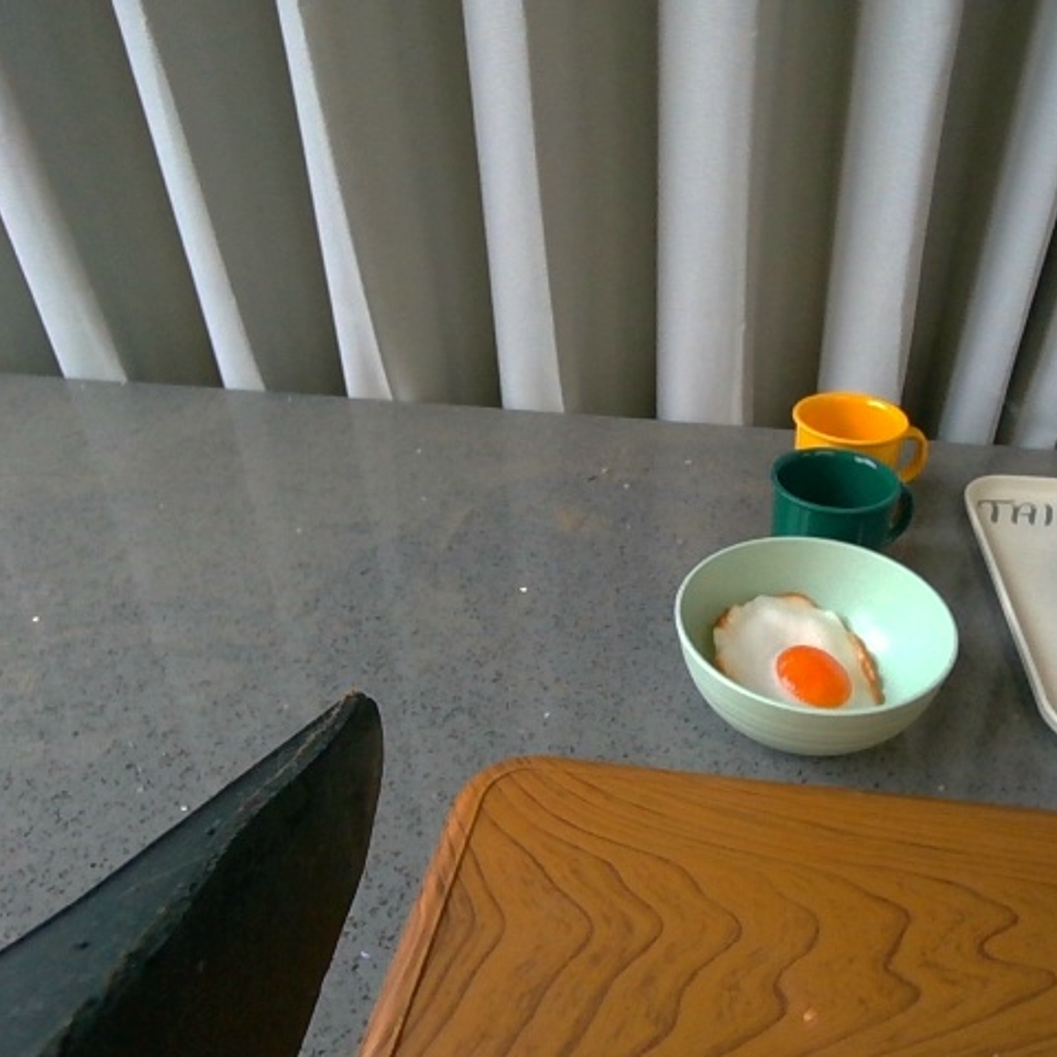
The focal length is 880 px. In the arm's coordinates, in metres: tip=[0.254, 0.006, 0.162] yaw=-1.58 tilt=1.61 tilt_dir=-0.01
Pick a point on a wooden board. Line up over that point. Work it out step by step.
Wooden board: pixel (608, 908)
Going straight down, the gripper lands: below the image
Offset right in the image: about -0.017 m
Offset up in the image: about 0.146 m
Image right, in the arm's axes = (cos(yaw), sin(yaw)) = (cos(-1.58), sin(-1.58)) = (-0.009, -1.000)
Image up, in the arm's axes = (-sin(yaw), cos(yaw)) = (1.000, -0.009)
Move = offset right * image right + offset up * image up = -0.017 * (-0.009, -1.000) + 0.146 * (1.000, -0.009) = (0.146, 0.016) m
Target = tip + move = (0.254, 0.006) + (0.146, 0.016) = (0.400, 0.022) m
Length of the move = sqrt(0.146^2 + 0.016^2) = 0.147 m
Lined up before moving (within 0.02 m)? 0.147 >= 0.02, so no
